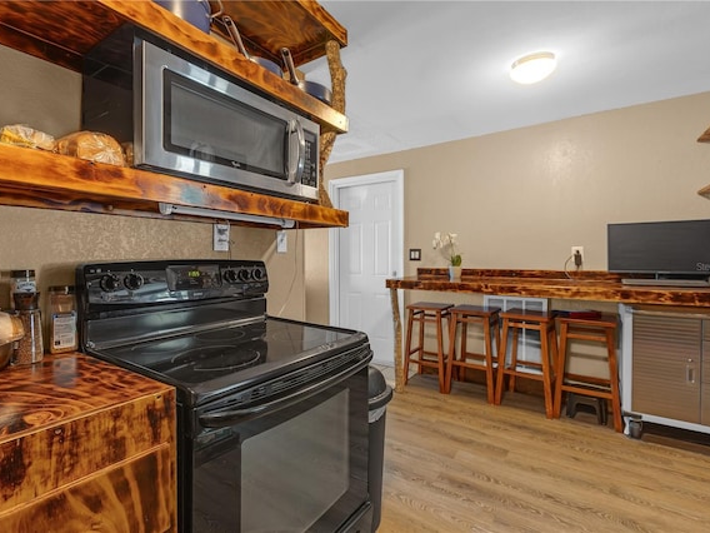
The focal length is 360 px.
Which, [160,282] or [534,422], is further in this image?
[534,422]

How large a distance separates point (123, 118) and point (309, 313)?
10.8 feet

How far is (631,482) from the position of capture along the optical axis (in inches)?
75.7

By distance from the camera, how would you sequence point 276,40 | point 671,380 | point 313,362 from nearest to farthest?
1. point 313,362
2. point 276,40
3. point 671,380

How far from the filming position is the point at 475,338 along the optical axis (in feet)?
11.2

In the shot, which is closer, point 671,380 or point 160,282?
point 160,282

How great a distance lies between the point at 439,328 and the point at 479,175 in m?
1.51

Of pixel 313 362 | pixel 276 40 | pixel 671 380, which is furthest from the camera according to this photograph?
pixel 671 380

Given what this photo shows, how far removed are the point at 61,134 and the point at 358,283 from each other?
3330 millimetres

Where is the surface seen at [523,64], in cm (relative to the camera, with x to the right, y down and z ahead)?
(97, -117, 210)

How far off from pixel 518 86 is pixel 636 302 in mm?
1599

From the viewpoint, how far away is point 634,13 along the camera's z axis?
1762 mm

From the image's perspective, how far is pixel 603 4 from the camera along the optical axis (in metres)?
1.69

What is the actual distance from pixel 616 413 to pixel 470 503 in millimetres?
1477

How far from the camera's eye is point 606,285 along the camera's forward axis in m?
2.69

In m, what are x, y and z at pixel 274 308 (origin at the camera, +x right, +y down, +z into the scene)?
(-0.40, 0.21, 1.76)

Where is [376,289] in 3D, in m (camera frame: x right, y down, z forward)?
(0.24, 0.26, 4.04)

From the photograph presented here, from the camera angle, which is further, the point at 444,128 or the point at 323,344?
the point at 444,128

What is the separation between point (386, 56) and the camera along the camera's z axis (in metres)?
2.09

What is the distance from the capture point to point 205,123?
101 cm

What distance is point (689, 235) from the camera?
255cm

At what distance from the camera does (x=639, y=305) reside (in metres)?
2.36

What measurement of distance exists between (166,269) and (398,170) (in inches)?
120
